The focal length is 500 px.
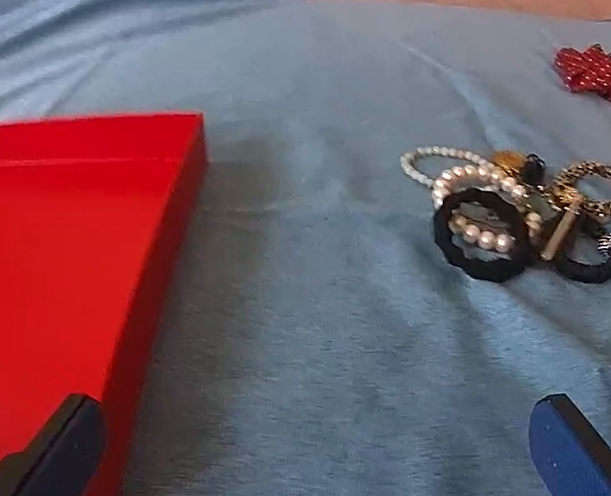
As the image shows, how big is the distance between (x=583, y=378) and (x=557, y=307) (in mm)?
48

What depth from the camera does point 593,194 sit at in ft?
0.948

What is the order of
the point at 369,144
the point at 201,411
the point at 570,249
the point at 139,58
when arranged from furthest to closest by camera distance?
the point at 139,58, the point at 369,144, the point at 570,249, the point at 201,411

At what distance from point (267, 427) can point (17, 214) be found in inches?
8.08

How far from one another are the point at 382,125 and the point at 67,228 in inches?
8.71

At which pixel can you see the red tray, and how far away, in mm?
(152,280), 212 mm

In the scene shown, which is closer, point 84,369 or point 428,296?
point 84,369

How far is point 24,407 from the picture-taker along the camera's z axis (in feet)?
0.587

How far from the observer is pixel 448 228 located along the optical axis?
0.245 m

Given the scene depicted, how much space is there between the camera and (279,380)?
19.7 cm

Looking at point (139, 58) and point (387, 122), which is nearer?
point (387, 122)

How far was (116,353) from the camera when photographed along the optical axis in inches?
6.72

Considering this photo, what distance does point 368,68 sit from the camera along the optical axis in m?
0.422

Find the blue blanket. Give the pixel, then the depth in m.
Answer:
(324,361), 0.202 m

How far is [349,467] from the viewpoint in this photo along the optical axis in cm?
16.8

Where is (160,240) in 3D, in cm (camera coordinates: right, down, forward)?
(-6.6, -0.4, 22.1)

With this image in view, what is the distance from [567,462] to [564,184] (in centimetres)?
24.6

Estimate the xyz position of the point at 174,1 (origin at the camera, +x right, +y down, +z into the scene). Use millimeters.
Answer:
(-171, -319, 577)

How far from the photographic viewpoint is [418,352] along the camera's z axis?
20.3 cm
